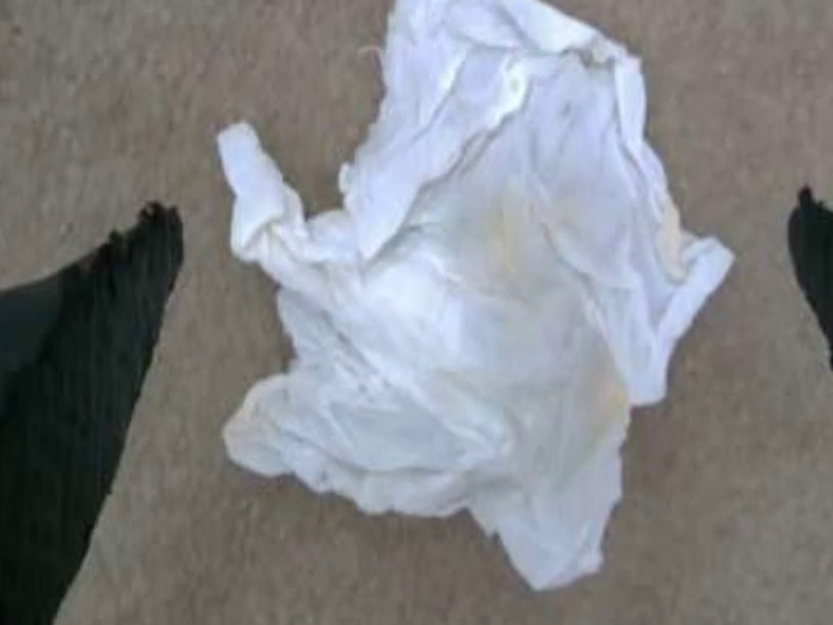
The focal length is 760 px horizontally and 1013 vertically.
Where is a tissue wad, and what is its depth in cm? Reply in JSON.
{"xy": [476, 257], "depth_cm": 17.5}
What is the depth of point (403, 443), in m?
0.16
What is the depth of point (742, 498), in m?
0.18
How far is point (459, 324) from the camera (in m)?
0.17
